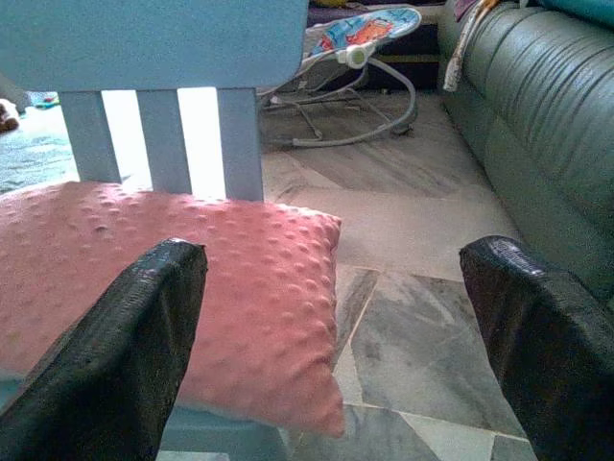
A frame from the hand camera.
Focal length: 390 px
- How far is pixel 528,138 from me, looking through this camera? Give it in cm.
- 74.3 centimeters
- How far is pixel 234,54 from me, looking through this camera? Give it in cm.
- 41.6 centimeters
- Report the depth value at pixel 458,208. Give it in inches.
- 39.9 inches
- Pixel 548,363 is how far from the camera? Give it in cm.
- 6.8 centimeters
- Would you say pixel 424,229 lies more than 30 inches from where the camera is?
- Yes
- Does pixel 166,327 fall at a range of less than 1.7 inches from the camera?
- No
